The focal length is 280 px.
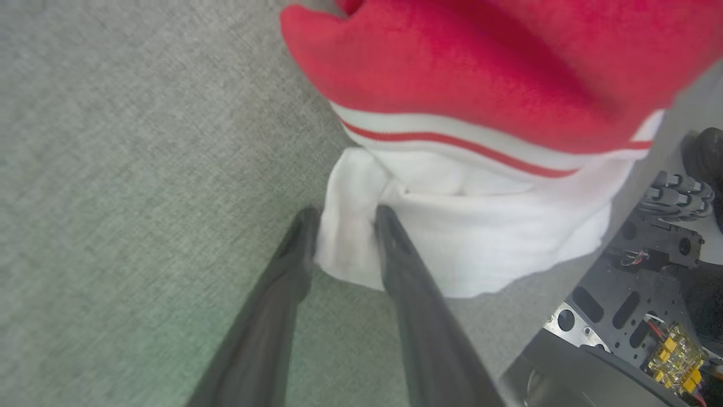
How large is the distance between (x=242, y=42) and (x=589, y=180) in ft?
0.42

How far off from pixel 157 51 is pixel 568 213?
0.479ft

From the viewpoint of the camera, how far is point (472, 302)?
11.5cm

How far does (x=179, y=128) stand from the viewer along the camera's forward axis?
0.273 feet

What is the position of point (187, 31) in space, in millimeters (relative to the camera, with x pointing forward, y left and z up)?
(82, 53, 50)

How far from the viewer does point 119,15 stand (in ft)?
0.26

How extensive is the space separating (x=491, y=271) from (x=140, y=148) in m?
0.12

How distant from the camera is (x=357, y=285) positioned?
0.10 metres

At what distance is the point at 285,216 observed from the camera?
0.09 metres

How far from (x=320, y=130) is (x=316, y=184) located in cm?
1.8

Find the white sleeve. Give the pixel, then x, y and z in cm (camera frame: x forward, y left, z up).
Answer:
(480, 242), at (10.0, -4.4, -1.7)

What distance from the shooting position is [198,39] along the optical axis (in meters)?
0.08

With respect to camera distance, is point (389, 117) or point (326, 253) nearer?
point (389, 117)

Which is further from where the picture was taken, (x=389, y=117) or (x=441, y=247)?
(x=441, y=247)

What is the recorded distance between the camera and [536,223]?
97 millimetres

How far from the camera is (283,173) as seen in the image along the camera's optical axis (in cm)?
9.1

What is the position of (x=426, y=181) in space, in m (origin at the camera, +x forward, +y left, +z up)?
(0.092, -0.022, 0.005)
